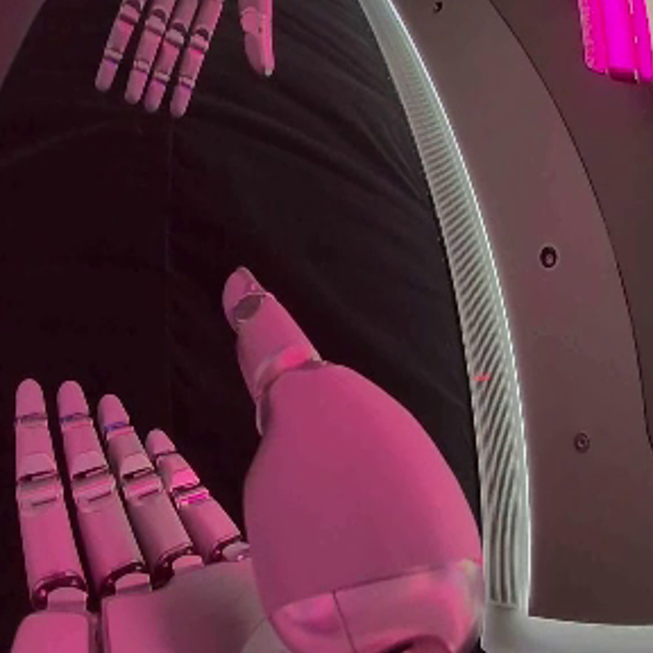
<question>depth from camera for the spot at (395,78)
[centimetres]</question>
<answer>181.6</answer>
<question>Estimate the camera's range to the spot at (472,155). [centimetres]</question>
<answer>147.4</answer>
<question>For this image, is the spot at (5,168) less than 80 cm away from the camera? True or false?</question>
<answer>true</answer>
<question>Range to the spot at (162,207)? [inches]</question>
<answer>21.8</answer>
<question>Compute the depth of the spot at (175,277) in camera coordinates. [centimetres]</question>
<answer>53.0</answer>
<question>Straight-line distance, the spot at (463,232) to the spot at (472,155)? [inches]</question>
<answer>14.1</answer>
